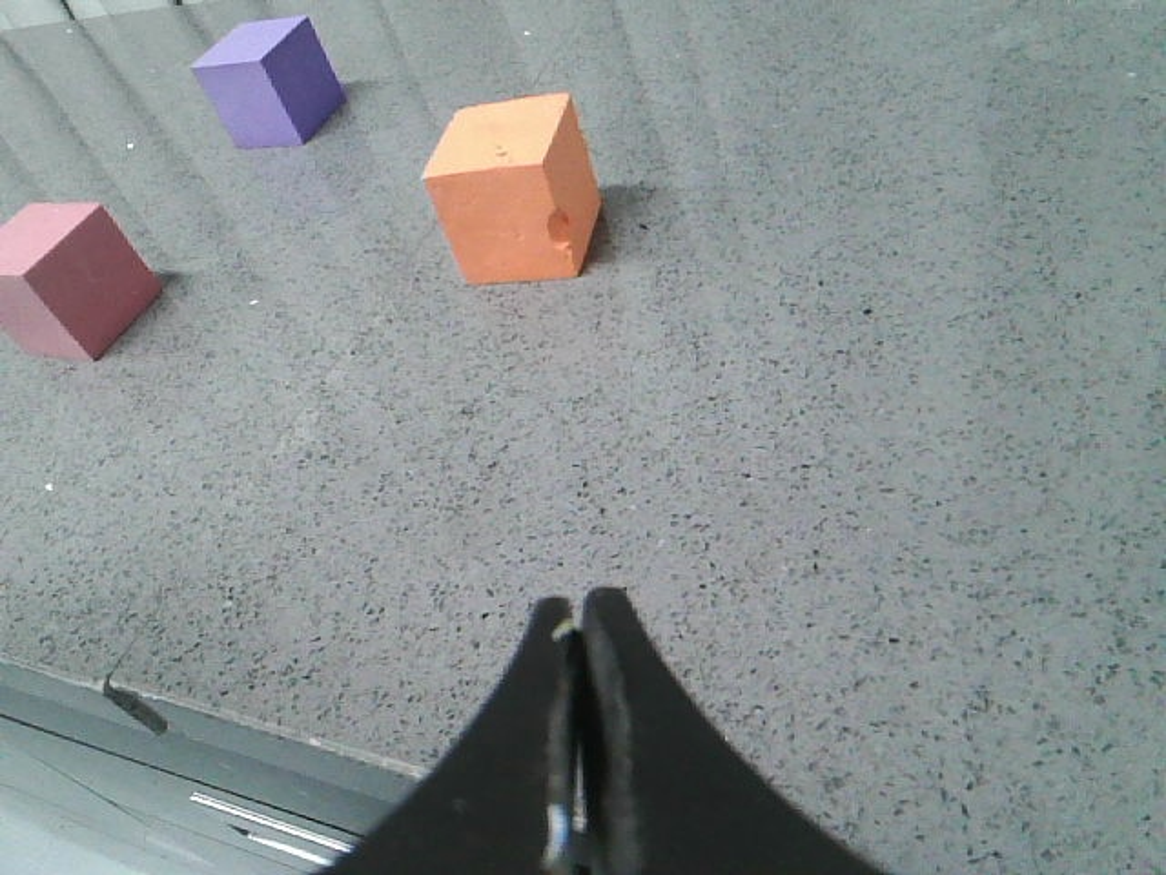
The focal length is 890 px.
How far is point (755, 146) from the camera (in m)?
0.460
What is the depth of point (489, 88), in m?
0.589
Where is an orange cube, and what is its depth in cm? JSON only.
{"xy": [507, 177], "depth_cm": 39.2}
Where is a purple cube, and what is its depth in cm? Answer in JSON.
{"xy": [268, 81], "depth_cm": 57.2}
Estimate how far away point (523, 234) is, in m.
0.413
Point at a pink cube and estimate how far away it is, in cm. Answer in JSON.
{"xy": [75, 281], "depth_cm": 46.7}
